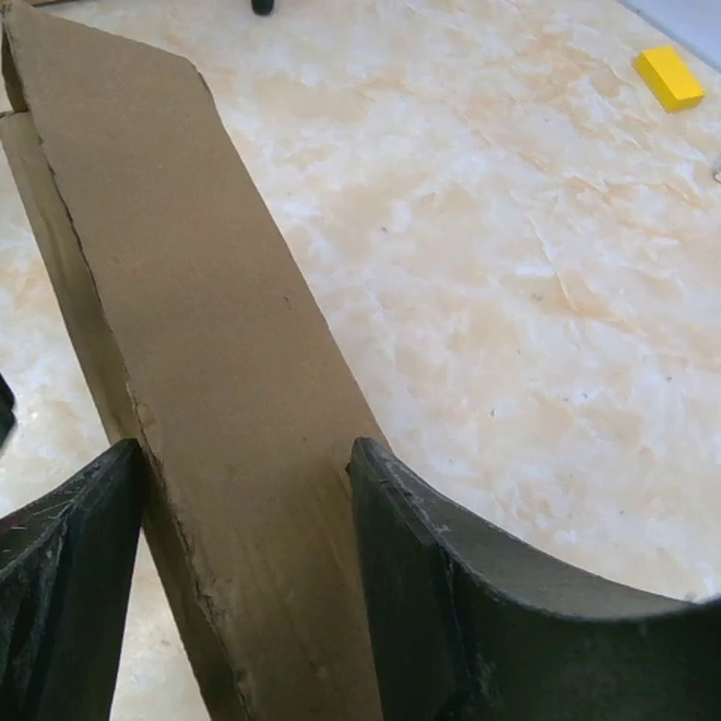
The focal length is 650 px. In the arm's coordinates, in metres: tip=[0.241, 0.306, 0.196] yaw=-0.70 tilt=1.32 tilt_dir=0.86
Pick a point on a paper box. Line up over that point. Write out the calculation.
Paper box: pixel (214, 376)
Where the gripper would land: (247, 454)
Gap right in the picture: about -0.008 m
Gap up in the picture: about 0.016 m
Picture right, in the arm's axes = (cos(yaw), sin(yaw)) = (cos(-0.70), sin(-0.70)) = (0.765, -0.644)
Picture up, in the arm's axes = (-sin(yaw), cos(yaw)) = (0.644, 0.765)
Move = gap right * picture right + gap up * picture up = -0.008 * (0.765, -0.644) + 0.016 * (0.644, 0.765) = (0.004, 0.017) m
Target = tip + move = (0.241, 0.306) + (0.004, 0.017) = (0.245, 0.323) m
Length of the move = sqrt(0.004^2 + 0.017^2) = 0.017 m
Lined up to begin with (within 0.02 m)? 0.017 < 0.02, so yes
